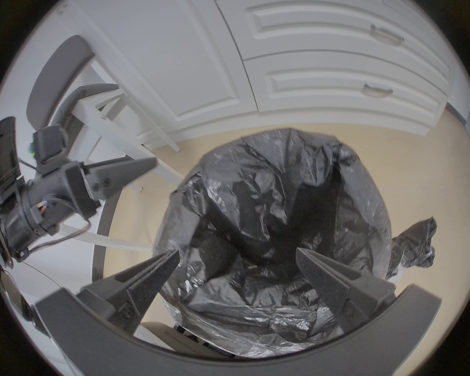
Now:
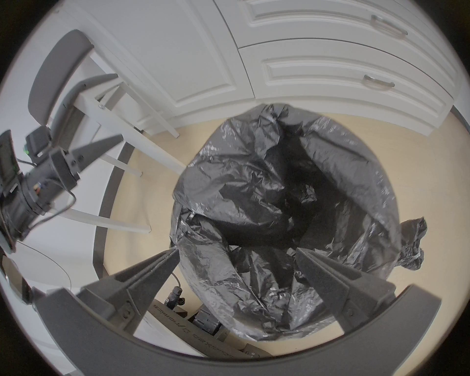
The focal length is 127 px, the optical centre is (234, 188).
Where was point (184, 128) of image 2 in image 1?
[186, 142]
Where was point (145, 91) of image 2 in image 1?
[146, 104]
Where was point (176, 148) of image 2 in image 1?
[177, 163]
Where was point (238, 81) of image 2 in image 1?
[242, 94]
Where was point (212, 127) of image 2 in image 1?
[214, 141]
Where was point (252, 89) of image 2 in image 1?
[255, 102]
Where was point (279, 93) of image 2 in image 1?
[283, 105]
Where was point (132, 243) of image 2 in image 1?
[132, 261]
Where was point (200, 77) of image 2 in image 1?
[203, 90]
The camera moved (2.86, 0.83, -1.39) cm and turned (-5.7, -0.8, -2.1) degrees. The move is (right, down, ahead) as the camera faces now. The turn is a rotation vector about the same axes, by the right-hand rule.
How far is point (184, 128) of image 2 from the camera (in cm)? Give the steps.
Match in image 1: (186, 142)
Lens distortion: too large to triangulate
Estimated depth ~ 62.6 cm
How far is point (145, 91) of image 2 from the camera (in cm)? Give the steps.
Match in image 1: (146, 104)
Lens distortion: too large to triangulate
Estimated depth ~ 39.3 cm
